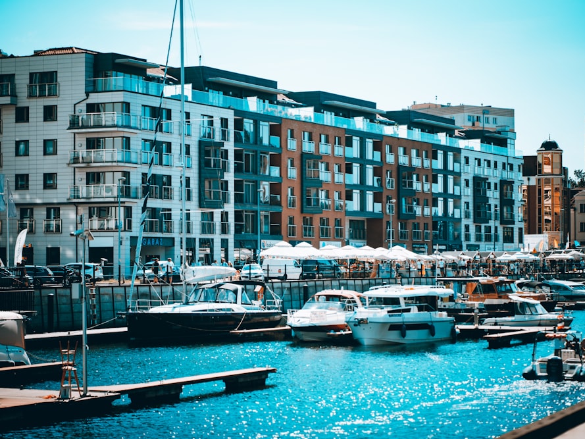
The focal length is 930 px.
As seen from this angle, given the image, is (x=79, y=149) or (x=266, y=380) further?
(x=79, y=149)

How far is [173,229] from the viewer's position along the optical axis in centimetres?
7919

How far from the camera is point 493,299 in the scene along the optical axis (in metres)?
58.9

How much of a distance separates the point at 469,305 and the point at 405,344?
12210 millimetres

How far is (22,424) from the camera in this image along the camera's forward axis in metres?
26.6

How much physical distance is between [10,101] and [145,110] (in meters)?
11.2

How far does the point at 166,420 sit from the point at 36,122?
5423cm

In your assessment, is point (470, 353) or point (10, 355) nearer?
point (10, 355)

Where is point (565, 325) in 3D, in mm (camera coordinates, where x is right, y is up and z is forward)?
(15938, -6184, 54659)

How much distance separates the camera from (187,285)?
182ft

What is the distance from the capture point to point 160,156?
261ft

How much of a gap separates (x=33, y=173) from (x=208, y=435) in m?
55.1

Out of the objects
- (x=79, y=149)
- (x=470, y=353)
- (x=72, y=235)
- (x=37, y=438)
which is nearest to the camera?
(x=37, y=438)

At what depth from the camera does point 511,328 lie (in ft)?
168

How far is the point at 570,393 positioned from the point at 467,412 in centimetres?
477

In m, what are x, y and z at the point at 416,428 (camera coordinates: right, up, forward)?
(3.67, -6.21, 27.76)

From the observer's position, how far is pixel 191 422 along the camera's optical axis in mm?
28310

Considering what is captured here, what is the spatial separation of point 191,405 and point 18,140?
52.7 metres

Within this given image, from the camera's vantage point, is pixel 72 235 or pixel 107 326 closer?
pixel 72 235

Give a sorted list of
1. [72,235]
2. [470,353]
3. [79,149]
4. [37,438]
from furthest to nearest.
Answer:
1. [79,149]
2. [470,353]
3. [72,235]
4. [37,438]

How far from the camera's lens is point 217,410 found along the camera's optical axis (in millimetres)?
30220

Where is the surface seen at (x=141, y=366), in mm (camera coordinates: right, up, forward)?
(-6314, -6122, 38963)

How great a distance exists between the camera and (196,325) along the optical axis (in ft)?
156
